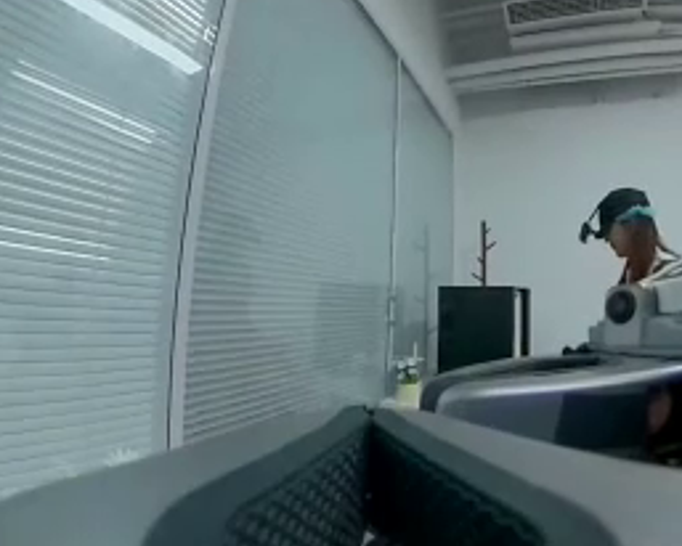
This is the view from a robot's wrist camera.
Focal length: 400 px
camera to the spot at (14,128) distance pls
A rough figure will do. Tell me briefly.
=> 0.5 meters from the camera.
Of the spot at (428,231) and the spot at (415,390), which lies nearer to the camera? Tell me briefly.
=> The spot at (415,390) is nearer the lens.
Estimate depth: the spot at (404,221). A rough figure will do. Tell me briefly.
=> About 1.9 meters from the camera.
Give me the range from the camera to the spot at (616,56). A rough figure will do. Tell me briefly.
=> 2.1 meters or so.
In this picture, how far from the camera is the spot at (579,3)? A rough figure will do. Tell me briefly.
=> Estimated at 1.8 meters.
